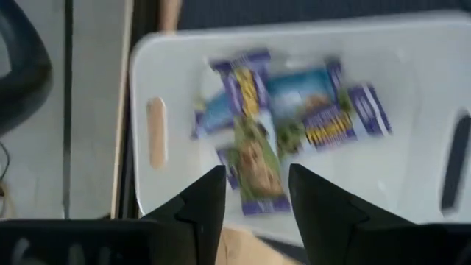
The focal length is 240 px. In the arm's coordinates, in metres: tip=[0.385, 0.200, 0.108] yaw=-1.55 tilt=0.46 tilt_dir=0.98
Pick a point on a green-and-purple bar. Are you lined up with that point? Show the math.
Green-and-purple bar: at (254, 165)
Where the gripper would land: (290, 150)
Offset right in the image ≈ -0.027 m
Offset up in the image ≈ -0.013 m
Image right, in the arm's axes = (cos(yaw), sin(yaw)) = (cos(-1.55), sin(-1.55)) = (0.021, -1.000)
Image up, in the arm's axes = (-sin(yaw), cos(yaw)) = (1.000, 0.021)
Move = offset right × image right + offset up × image up = -0.027 × (0.021, -1.000) + (-0.013) × (1.000, 0.021) = (-0.014, 0.027) m
Target = tip + move = (0.385, 0.200) + (-0.014, 0.027) = (0.371, 0.227) m
Length of the move = √((-0.014)² + 0.027²) = 0.030 m
Lined up (within 0.02 m)? 0.030 ≥ 0.02, so no
